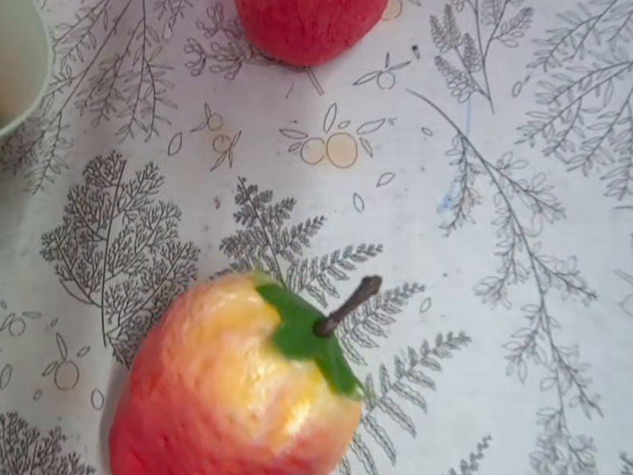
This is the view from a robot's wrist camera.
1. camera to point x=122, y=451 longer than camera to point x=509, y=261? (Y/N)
N
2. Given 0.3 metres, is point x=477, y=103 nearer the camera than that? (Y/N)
Y
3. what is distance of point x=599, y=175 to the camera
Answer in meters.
Roughly 0.193 metres
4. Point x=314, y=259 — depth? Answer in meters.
Roughly 0.179 metres
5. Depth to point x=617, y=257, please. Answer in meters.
Roughly 0.186 metres
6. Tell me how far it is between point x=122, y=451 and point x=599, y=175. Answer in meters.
Roughly 0.171 metres
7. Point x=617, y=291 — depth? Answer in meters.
Roughly 0.183 metres
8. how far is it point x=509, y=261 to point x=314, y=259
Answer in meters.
Roughly 0.062 metres
